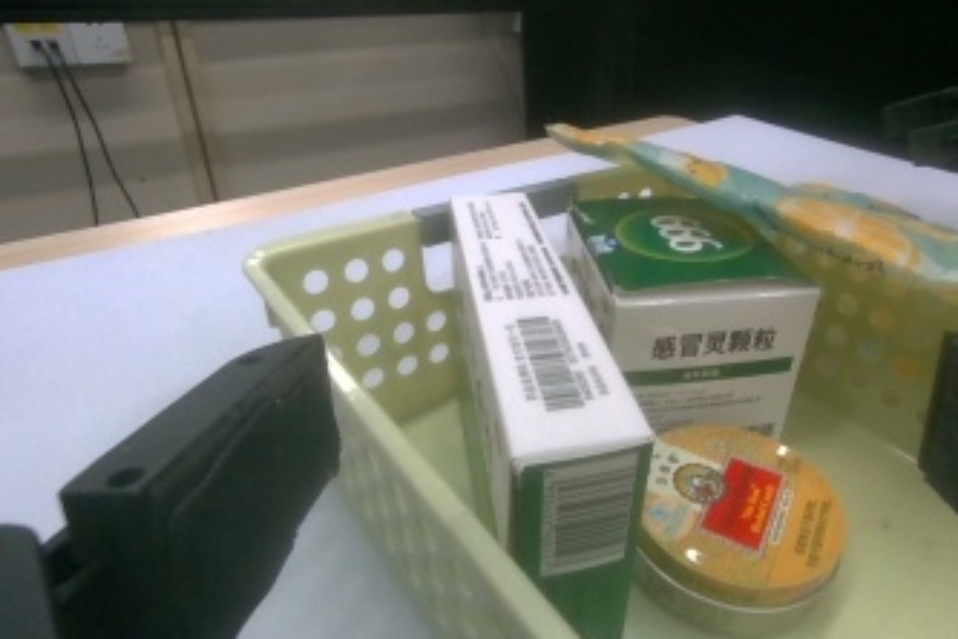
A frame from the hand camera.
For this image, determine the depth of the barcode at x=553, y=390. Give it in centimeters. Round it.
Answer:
13
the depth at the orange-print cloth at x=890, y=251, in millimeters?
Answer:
204
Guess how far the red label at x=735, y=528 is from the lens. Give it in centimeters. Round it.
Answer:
19
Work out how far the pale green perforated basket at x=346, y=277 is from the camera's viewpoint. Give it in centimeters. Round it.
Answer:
23
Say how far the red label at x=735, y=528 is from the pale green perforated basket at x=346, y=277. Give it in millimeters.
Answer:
159
